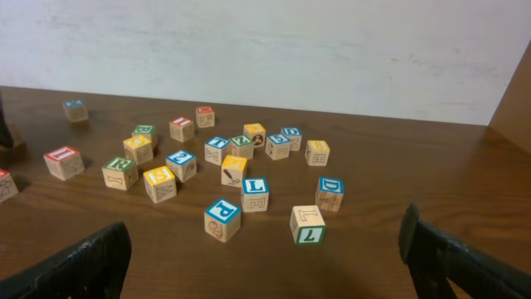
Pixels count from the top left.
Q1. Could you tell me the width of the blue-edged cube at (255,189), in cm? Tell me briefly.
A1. The blue-edged cube at (255,189) has a width of 3.3 cm.

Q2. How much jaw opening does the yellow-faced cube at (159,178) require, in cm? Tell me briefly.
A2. The width of the yellow-faced cube at (159,178) is 3.8 cm.

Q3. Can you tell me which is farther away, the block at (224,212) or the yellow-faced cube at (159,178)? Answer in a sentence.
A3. Of the block at (224,212) and the yellow-faced cube at (159,178), the one farther from the camera is the yellow-faced cube.

